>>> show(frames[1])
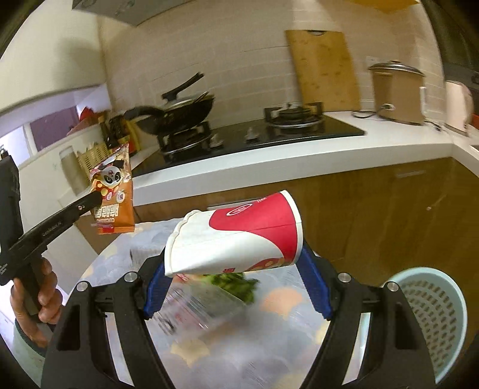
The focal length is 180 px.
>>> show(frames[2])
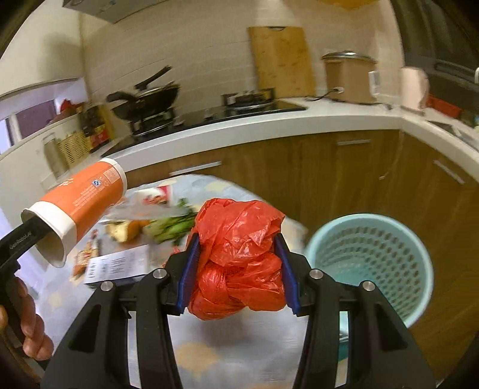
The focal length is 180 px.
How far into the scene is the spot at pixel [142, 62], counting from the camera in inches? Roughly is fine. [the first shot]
Close to 28 inches.
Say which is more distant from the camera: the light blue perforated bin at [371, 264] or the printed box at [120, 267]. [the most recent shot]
The light blue perforated bin, I'd say.
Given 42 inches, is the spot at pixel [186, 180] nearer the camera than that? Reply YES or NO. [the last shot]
YES
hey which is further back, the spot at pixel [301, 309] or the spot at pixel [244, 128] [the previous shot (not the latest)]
The spot at pixel [244, 128] lies farther out.
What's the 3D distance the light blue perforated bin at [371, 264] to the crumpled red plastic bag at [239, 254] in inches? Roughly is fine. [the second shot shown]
Close to 18 inches.
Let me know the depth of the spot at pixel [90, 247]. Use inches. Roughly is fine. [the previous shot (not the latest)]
The camera is 24 inches from the spot at pixel [90, 247].
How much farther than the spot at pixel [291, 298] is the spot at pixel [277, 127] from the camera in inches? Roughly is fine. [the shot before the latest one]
The spot at pixel [277, 127] sits 13 inches further back.
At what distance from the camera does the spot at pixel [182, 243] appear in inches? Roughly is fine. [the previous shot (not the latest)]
4 inches from the camera.
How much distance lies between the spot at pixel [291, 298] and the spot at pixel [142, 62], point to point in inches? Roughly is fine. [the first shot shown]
My estimate is 45 inches.
